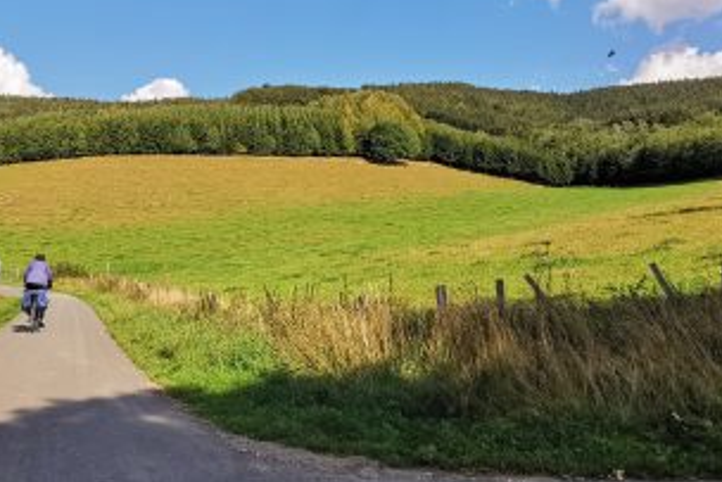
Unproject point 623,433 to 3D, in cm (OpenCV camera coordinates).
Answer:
(236, 175, 732)

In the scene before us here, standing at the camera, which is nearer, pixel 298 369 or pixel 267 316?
pixel 298 369

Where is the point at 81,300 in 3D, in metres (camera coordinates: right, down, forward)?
(-13.87, 2.95, 35.80)

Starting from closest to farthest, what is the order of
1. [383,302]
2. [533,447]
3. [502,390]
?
1. [533,447]
2. [502,390]
3. [383,302]

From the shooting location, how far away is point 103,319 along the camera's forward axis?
964 inches

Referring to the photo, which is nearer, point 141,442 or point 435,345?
point 141,442

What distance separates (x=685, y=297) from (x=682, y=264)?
18135mm

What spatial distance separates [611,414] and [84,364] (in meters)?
10.2

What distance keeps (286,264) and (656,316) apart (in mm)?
32955

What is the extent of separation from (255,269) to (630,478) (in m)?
35.1

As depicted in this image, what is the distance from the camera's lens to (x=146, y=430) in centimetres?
845

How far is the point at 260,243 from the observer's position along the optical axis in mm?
54515

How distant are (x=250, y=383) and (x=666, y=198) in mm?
67642

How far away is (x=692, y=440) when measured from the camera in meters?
7.09

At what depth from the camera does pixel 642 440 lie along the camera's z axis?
23.4ft

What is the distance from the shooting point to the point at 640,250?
108ft

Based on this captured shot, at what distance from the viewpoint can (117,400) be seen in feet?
34.4

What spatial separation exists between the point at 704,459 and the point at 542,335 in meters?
2.87

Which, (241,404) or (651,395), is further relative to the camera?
(241,404)

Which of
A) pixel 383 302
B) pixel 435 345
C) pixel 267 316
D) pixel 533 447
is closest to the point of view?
pixel 533 447

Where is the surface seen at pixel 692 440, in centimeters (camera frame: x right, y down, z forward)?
(287, 173, 709)

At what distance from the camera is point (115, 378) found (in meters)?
12.4

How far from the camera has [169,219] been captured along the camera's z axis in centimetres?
6771
